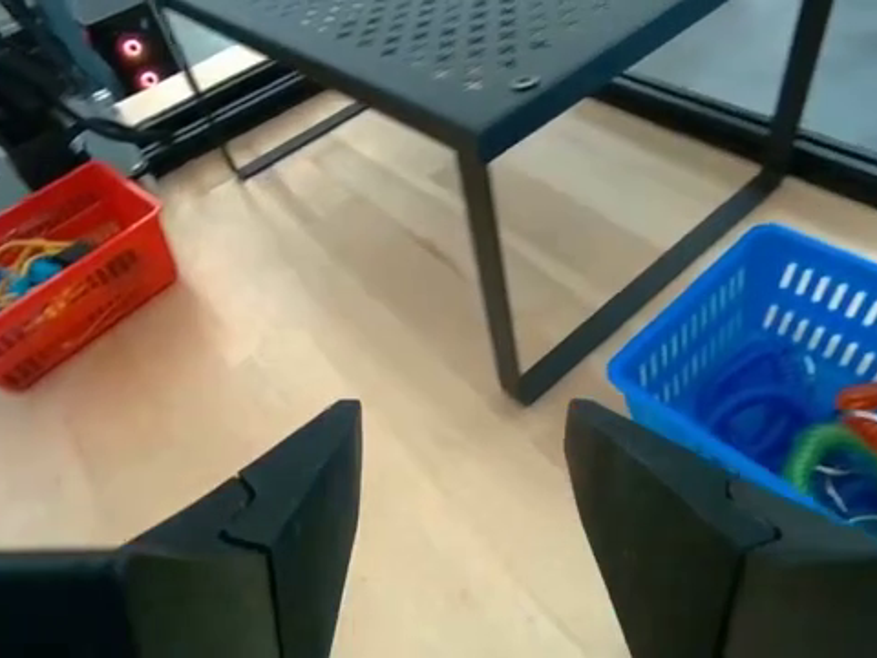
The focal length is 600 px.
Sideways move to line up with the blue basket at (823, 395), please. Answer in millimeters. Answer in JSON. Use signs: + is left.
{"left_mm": -164}

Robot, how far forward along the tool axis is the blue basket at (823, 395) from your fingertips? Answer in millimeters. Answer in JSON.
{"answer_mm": 130}

